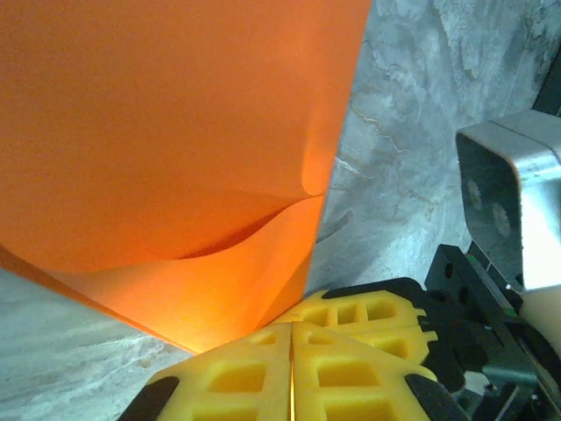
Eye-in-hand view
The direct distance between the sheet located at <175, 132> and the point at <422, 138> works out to 0.136 meters.
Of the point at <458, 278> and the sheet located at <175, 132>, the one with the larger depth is the point at <458, 278>.
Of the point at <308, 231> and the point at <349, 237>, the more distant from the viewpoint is the point at <349, 237>.
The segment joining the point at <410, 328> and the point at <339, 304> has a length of 0.028 meters.
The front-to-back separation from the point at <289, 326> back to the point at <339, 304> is 0.047 meters.
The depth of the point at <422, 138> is 0.174 meters.
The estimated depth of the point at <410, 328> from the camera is 0.113 meters.
